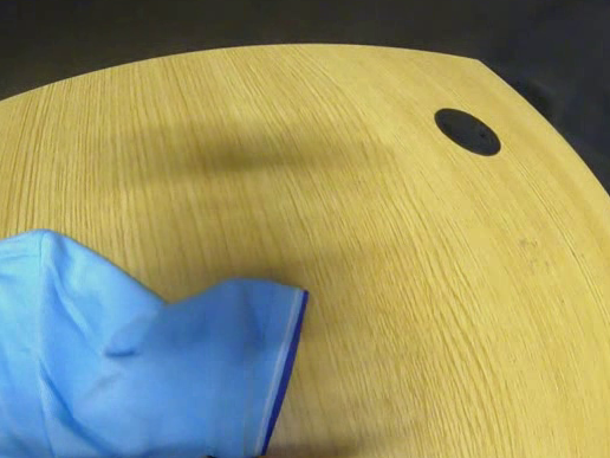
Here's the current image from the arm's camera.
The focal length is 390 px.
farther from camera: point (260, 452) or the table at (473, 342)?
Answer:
the table at (473, 342)
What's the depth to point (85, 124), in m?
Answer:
0.198 m
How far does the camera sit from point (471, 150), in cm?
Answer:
23.7 cm
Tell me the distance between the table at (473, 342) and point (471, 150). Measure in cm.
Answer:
14.6 cm
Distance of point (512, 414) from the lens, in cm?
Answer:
14.0 cm
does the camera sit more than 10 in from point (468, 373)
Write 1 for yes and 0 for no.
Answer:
0
